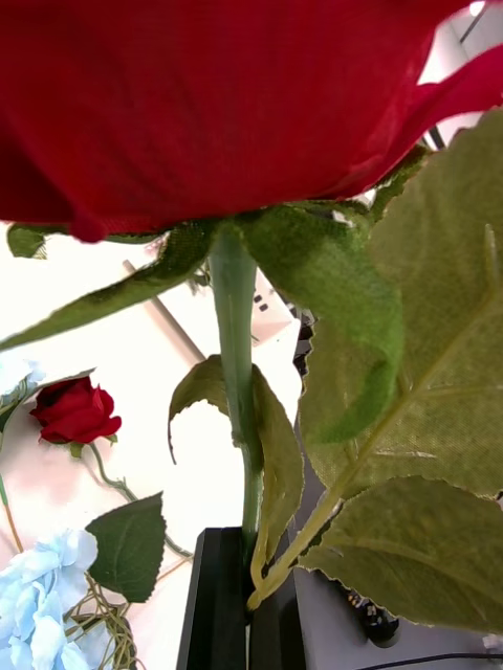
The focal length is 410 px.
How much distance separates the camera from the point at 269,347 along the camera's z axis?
0.913m

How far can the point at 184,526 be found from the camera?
54.0 centimetres

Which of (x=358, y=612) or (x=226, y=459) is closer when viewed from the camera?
(x=226, y=459)

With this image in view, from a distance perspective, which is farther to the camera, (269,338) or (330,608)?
(330,608)

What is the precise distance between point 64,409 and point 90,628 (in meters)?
0.195

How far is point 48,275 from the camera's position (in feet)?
1.812

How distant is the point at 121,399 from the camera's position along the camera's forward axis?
0.555 m

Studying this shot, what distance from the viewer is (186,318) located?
756mm

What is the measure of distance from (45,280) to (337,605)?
7.645 feet

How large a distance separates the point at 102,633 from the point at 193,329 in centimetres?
49.6

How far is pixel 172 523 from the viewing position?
526mm

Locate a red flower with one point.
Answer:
(237, 315)

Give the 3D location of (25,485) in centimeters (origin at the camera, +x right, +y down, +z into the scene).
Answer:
(-21.8, 14.7, 39.7)

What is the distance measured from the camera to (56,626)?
30.2 centimetres

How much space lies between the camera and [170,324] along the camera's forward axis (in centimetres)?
74.1

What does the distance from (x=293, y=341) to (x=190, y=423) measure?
0.323m

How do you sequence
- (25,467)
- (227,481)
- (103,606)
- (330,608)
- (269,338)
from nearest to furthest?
(103,606), (25,467), (227,481), (269,338), (330,608)

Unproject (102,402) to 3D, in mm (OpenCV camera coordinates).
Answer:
(-162, 74, 453)
